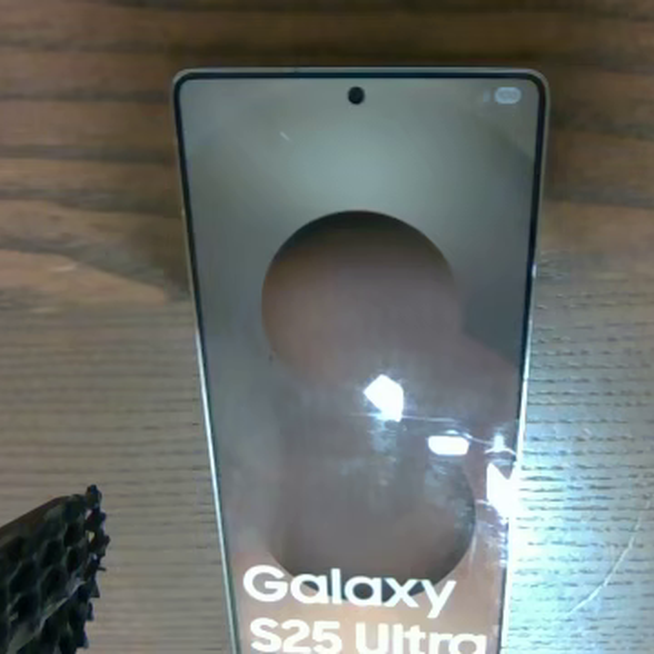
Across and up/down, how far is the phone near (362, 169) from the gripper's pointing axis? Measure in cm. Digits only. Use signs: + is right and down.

[-1, -5]

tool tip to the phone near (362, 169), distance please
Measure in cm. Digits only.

7

